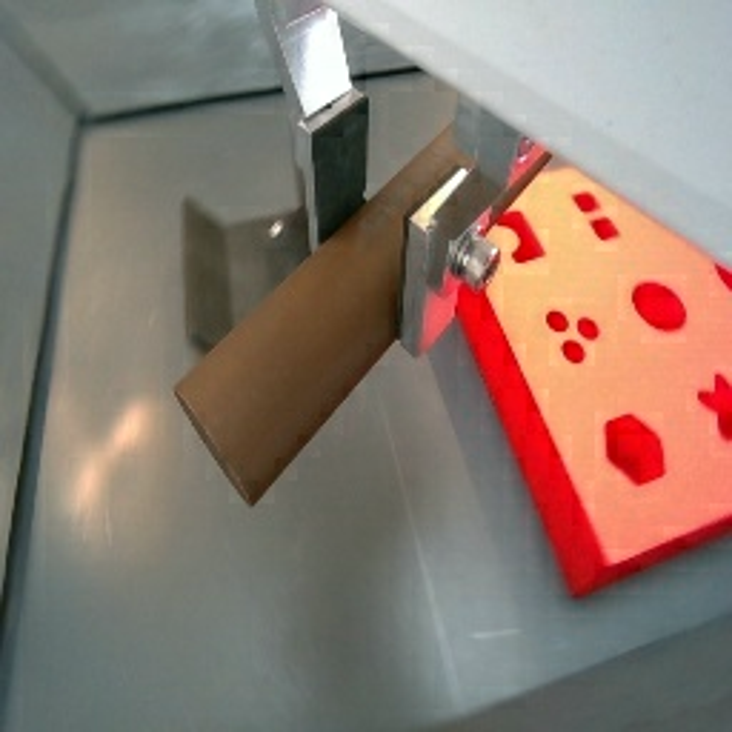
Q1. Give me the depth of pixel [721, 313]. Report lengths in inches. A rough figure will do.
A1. 12 inches

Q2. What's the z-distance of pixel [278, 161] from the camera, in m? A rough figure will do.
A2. 0.46 meters

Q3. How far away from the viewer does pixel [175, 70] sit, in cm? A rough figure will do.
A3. 49 centimeters

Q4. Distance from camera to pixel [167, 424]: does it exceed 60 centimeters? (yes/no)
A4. no

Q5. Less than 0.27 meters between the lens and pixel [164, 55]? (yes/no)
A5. no

